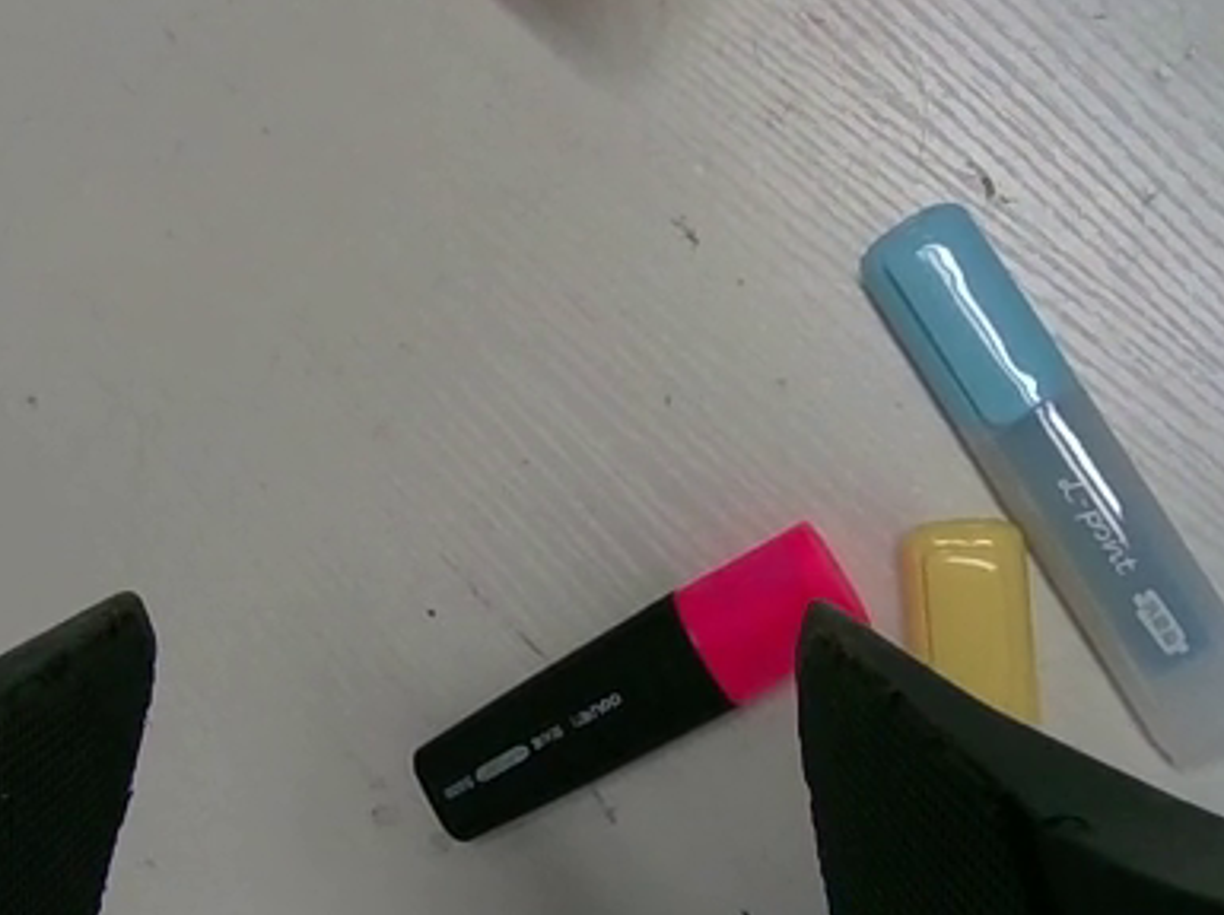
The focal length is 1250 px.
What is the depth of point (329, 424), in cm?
30.0
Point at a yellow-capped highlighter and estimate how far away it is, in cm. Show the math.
Location: (971, 630)
Endpoints: (906, 629), (1033, 619)
Size in the image = sqrt((1033 - 906)**2 + (629 - 619)**2) = 127 px
True size ~ 2.4 cm
Depth = focal length * true size / size in the image = 1250 * 2.4 / 127 = 23.6 cm
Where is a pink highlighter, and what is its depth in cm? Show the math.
Location: (701, 652)
Endpoints: (435, 805), (843, 572)
Size in the image = sqrt((843 - 435)**2 + (805 - 572)**2) = 470 px
True size ~ 10.4 cm
Depth = focal length * true size / size in the image = 1250 * 10.4 / 470 = 27.7 cm
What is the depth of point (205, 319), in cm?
31.1
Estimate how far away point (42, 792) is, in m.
0.116
